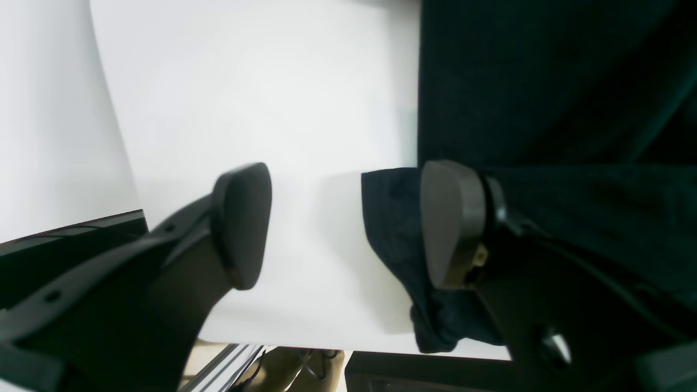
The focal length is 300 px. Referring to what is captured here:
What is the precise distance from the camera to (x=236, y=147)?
27.5cm

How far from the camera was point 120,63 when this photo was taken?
0.312 meters

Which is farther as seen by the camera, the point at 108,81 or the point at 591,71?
the point at 108,81

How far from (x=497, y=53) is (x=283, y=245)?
22.4 cm

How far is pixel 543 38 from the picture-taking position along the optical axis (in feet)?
0.569

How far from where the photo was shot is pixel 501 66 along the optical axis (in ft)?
0.606

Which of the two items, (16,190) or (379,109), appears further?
(16,190)

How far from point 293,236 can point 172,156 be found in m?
0.159

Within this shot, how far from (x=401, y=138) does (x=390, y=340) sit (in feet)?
0.550

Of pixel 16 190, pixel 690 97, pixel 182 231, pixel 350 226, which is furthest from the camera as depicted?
pixel 16 190

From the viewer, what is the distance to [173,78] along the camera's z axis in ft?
0.945

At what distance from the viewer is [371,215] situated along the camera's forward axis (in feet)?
0.734

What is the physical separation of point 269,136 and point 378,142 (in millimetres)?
100

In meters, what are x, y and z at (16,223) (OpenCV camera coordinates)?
(-0.499, 0.036, 0.425)

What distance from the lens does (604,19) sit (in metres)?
0.159

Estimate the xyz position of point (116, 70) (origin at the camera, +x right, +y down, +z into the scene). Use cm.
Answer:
(-25.7, -13.9, 31.6)

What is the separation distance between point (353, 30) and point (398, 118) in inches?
2.84

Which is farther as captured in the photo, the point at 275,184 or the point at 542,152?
the point at 275,184

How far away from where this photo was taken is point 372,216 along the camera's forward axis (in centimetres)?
22.3

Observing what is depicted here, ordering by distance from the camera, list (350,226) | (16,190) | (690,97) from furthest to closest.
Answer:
1. (16,190)
2. (350,226)
3. (690,97)

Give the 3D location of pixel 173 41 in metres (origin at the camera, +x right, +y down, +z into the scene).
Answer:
(-0.173, -0.151, 0.280)

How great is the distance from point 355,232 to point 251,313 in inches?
6.07

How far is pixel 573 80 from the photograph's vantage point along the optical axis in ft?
0.559
